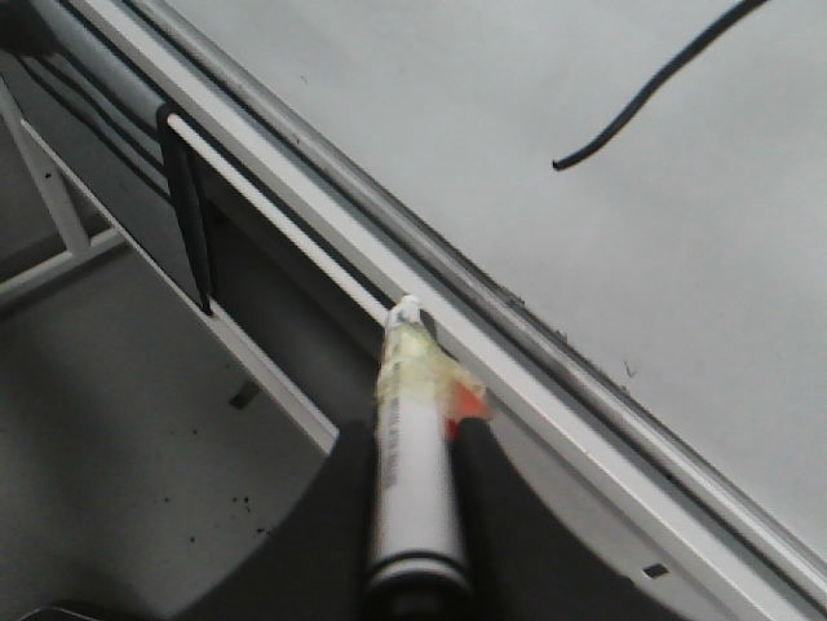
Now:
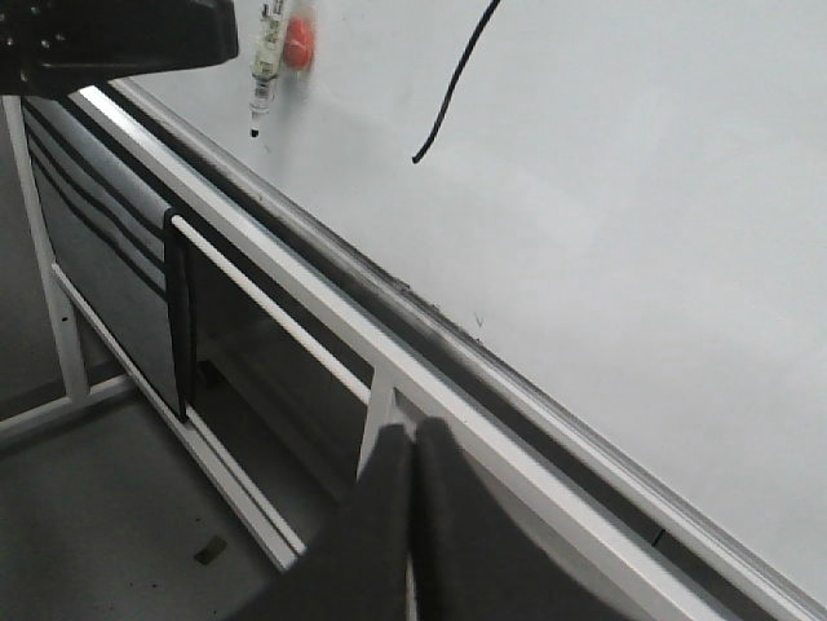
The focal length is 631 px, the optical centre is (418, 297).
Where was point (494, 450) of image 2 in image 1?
[625, 492]
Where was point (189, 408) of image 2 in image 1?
[213, 302]
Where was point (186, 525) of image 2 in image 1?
[216, 373]
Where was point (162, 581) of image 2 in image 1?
[202, 429]
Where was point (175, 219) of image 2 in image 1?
[171, 118]
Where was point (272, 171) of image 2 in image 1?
[313, 110]
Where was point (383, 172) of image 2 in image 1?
[497, 166]
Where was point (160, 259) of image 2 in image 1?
[159, 161]
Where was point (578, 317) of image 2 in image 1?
[799, 423]
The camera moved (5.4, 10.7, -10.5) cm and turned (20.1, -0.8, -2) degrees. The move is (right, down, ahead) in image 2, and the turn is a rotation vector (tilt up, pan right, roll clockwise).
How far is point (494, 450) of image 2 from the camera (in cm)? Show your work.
Match in image 1: (625, 492)
Lens distortion: small
Corrected for the turn = (625, 492) rotated by (-20.1, 0.8, 2) degrees = (665, 789)
Parallax in y = 789 - 450 = 339 px
Pixels from centre = 789 - 297 = 492 px
Depth = (focal length × move down - pixels from centre × move ahead) / parallax = (631 × 10.7 - 492 × (-10.5)) / 339 = (6751.7 - (-5166)) / 339 = 11917.7 / 339 = 35.2 cm
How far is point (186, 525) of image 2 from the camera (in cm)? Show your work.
Match in image 1: (216, 373)
Lens distortion: small
Corrected for the turn = (216, 373) rotated by (-20.1, 0.8, 2) degrees = (197, 609)
Parallax in y = 609 - 525 = 84 px
Pixels from centre = 609 - 297 = 312 px
Depth = (focal length × move down - pixels from centre × move ahead) / parallax = (631 × 10.7 - 312 × (-10.5)) / 84 = (6751.7 - (-3276)) / 84 = 10027.7 / 84 = 119.4 cm
